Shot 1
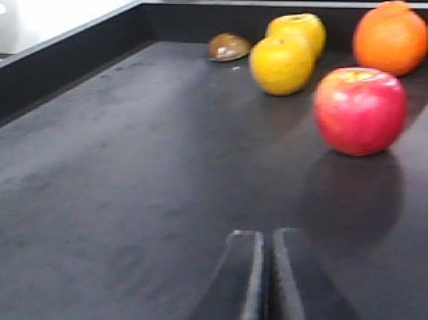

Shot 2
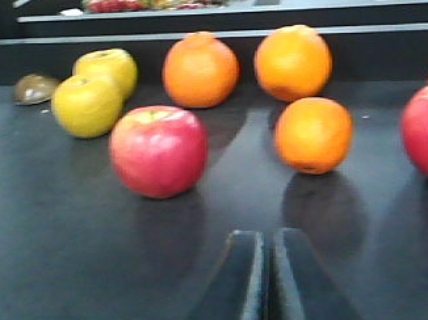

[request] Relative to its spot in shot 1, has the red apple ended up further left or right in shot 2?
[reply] Left
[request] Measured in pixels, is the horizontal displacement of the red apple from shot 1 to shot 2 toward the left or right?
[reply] Left
